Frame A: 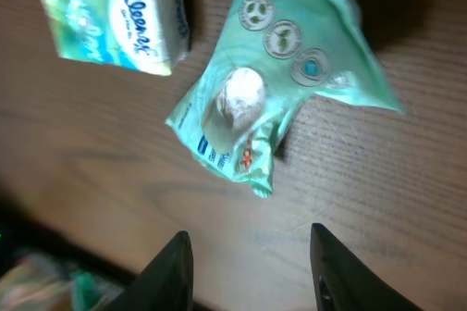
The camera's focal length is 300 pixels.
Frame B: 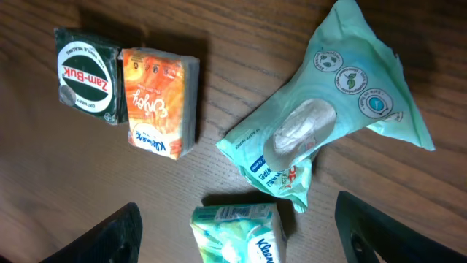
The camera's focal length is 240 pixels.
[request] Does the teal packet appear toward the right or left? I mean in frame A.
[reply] Left.
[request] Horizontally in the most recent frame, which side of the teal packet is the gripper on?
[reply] Left.
